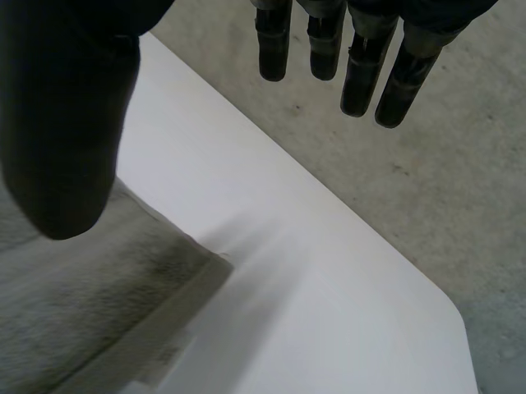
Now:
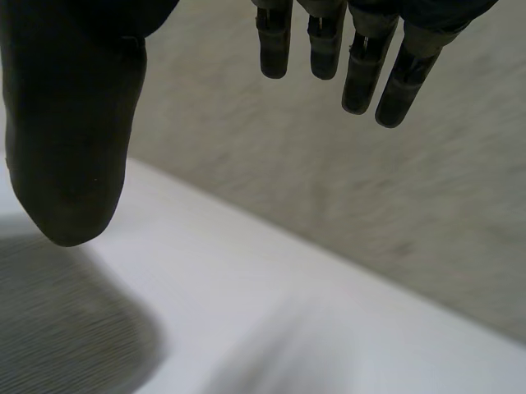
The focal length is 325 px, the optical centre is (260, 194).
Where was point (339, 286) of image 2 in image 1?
[213, 120]
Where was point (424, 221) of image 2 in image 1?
[318, 86]
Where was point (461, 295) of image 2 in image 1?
[327, 164]
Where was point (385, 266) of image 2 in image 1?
[273, 125]
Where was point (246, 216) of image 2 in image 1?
[156, 43]
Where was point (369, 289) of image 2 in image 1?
[244, 134]
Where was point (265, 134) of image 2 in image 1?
out of view
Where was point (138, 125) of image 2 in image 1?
out of view
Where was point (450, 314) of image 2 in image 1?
[311, 178]
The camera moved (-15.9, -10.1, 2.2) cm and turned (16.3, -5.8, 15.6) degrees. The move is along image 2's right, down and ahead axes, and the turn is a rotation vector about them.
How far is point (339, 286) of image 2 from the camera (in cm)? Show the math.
Same point in image 1: (213, 120)
Lens distortion: small
With the camera's turn undone = (213, 120) rotated by (-16.3, 5.8, -15.6) degrees = (241, 223)
Parallax in x = 241 − 339 = -98 px
Pixels from centre = 241 − 260 = -19 px
Depth = (focal length × move right − pixels from centre × move ahead) / parallax = (325 × (-15.9) − (-19) × 2.2) / (-98) = (-5167.5 − (-41.8)) / (-98) = -5125.7 / (-98) = 52.3 cm
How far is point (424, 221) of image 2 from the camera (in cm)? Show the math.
Same point in image 1: (318, 86)
Lens distortion: small
With the camera's turn undone = (318, 86) rotated by (-16.3, 5.8, -15.6) degrees = (330, 165)
Parallax in x = 330 − 424 = -94 px
Pixels from centre = 330 − 260 = 70 px
Depth = (focal length × move right − pixels from centre × move ahead) / parallax = (325 × (-15.9) − 70 × 2.2) / (-94) = (-5167.5 − 154) / (-94) = -5321.5 / (-94) = 56.6 cm
